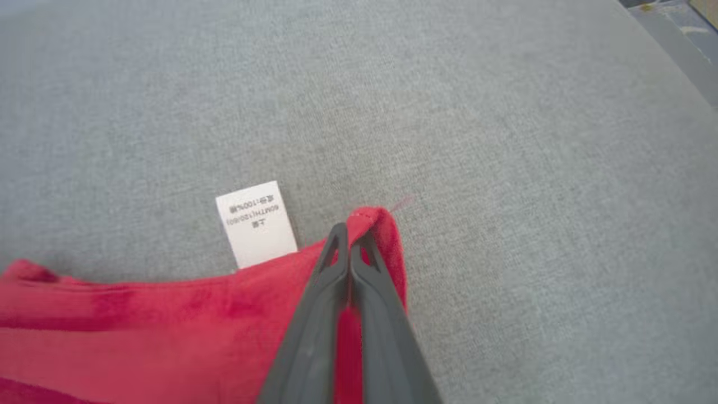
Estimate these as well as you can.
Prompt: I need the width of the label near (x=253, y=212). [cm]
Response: Around 3.1 cm across.

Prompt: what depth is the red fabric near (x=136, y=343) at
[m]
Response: The red fabric near (x=136, y=343) sits about 0.119 m away.

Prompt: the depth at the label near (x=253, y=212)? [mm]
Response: It's roughly 136 mm from the lens.

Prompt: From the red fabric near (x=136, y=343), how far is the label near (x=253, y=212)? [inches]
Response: Looks like 3.1 in.

